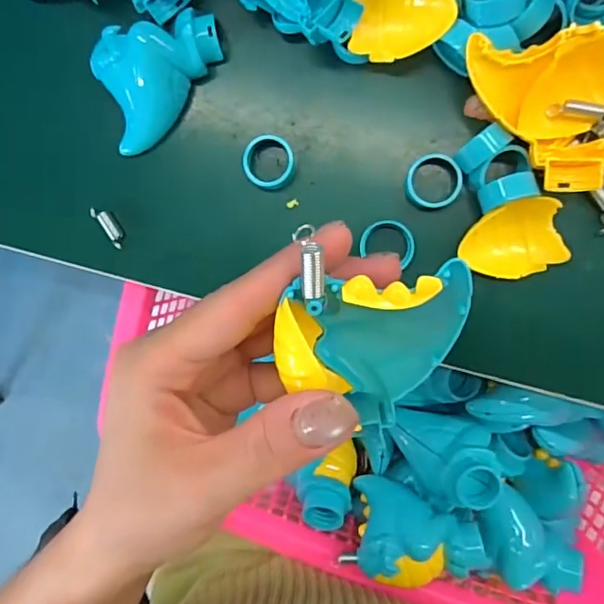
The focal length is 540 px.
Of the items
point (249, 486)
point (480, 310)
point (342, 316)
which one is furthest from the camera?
point (480, 310)

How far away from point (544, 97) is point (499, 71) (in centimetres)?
2.3

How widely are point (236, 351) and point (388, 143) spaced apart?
135mm

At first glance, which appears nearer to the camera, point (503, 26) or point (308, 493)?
point (503, 26)

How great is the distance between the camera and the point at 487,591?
33.7 cm

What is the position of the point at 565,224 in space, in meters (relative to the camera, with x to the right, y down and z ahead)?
(0.123, -0.037, 0.259)

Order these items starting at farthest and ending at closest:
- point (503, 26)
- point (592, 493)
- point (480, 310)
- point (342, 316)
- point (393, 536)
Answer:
1. point (592, 493)
2. point (393, 536)
3. point (480, 310)
4. point (503, 26)
5. point (342, 316)

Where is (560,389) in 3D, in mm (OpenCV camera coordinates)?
(126, 43, 273)

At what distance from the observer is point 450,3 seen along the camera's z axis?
0.746 feet

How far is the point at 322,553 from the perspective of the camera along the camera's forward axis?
33.7 cm

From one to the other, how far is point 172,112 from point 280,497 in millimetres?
250

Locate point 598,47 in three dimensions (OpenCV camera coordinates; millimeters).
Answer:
(120, -104, 223)

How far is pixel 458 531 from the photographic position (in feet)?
0.995

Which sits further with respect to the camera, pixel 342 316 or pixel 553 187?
pixel 553 187

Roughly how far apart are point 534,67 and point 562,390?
15.2 cm

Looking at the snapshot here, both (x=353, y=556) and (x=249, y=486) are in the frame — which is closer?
(x=249, y=486)

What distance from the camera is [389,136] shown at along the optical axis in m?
0.267

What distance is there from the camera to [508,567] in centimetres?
32.5

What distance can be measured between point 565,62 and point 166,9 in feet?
0.608

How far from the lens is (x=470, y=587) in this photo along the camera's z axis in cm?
33.8

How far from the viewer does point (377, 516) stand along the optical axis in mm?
324

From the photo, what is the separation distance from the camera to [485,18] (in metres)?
0.232

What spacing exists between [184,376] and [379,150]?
16.0 centimetres
